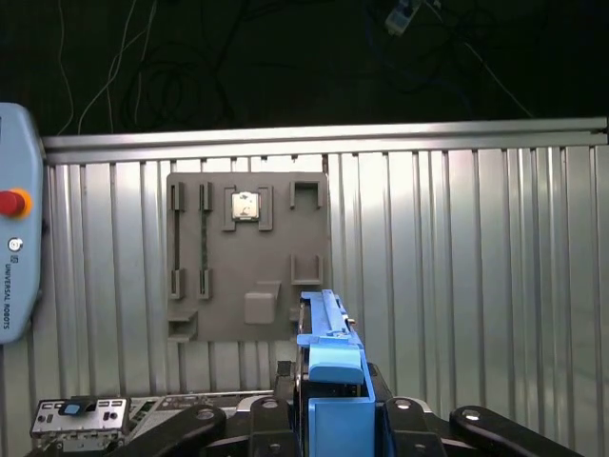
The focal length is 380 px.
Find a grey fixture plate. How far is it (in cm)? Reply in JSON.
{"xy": [246, 257], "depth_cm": 48.3}
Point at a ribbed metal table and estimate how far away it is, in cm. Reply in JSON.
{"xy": [476, 267], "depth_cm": 49.8}
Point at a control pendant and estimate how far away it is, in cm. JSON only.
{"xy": [14, 248], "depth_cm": 45.2}
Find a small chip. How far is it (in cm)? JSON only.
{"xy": [245, 205], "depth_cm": 47.2}
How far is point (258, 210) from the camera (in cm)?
47.3
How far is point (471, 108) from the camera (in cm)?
132.4
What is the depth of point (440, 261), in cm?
49.8
